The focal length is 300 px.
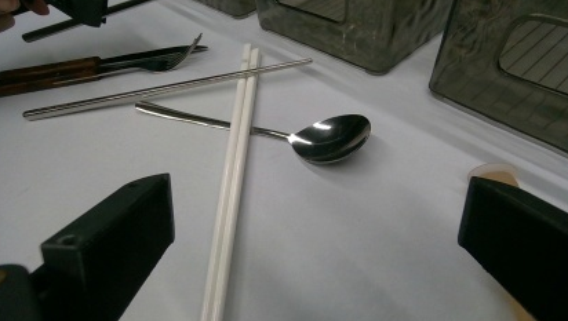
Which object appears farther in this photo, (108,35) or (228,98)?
(108,35)

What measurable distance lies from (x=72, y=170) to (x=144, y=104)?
0.233 ft

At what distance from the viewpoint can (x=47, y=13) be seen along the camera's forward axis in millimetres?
276

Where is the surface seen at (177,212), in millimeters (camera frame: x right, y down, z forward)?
(-60, 29, 168)

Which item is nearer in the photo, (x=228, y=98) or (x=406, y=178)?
(x=406, y=178)

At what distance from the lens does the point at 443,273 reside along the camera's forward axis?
0.13 m

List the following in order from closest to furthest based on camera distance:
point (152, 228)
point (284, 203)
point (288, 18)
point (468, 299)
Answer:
point (152, 228)
point (468, 299)
point (284, 203)
point (288, 18)

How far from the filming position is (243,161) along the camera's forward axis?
18.4cm

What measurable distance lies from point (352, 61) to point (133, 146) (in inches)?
6.87

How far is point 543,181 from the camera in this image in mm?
147

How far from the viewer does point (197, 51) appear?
0.944 ft

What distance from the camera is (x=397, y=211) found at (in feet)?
0.49

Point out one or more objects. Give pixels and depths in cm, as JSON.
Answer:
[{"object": "steel spoon", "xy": [331, 138], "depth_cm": 16.7}]

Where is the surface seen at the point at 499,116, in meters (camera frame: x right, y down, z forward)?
(0.125, -0.026, 0.172)

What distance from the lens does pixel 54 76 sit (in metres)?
0.28

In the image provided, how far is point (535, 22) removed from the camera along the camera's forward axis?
0.452 feet

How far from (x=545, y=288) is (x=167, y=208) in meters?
0.09

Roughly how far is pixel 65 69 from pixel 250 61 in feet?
0.58
